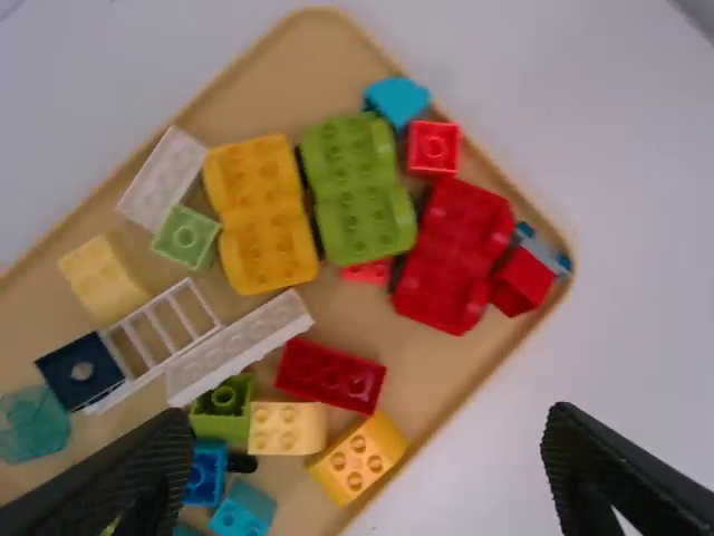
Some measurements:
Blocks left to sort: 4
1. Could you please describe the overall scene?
A tan tray with rounded corners rests on a pale surface and holds toy building pieces in many colours, including red, green, yellow, white and blue. Several of the pieces are studded bricks, and a white ladder-like piece lies among them. Two dark gripper fingers extend into view from the bottom corners.
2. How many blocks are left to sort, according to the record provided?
There are 4 blocks left to sort.
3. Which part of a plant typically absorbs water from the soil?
The roots of a plant typically absorb water from the soil.
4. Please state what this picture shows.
The picture shows a collection of colourful toy building blocks on a tan tray, with two dark gripper fingers visible at the lower edge.
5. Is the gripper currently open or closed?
The gripper is open.
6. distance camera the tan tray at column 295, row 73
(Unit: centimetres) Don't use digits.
Thirty centimetres.
